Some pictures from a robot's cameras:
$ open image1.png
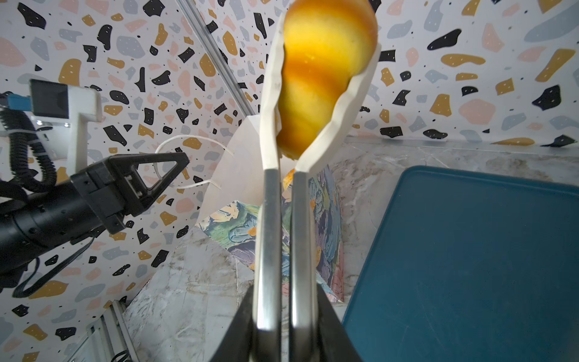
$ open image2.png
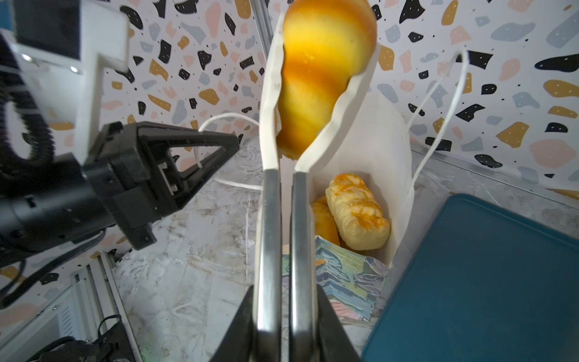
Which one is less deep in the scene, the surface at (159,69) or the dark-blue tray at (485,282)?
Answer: dark-blue tray at (485,282)
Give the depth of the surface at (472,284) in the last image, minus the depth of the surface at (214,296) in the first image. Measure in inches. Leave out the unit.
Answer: -6
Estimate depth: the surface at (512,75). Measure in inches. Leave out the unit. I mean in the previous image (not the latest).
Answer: 14
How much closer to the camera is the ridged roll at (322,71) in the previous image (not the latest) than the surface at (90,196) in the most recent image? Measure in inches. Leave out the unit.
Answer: 2
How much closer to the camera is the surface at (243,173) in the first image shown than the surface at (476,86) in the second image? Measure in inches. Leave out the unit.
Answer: 2
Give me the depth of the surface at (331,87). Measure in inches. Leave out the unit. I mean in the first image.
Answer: 4
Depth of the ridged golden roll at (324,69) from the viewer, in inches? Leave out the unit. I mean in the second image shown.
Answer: 4
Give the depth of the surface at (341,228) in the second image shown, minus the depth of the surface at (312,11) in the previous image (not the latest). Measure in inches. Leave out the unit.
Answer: 7
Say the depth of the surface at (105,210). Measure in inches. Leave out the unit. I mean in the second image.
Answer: 6
